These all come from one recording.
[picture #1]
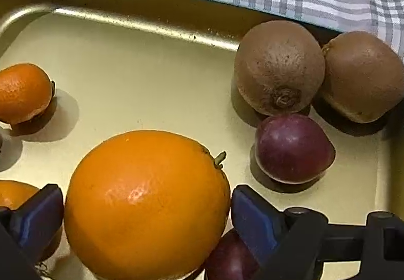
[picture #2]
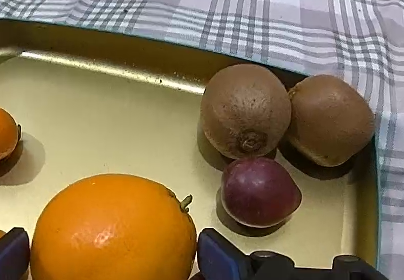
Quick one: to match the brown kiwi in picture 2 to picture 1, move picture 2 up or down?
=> up
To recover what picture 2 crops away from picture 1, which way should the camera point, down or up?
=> down
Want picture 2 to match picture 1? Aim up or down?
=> down
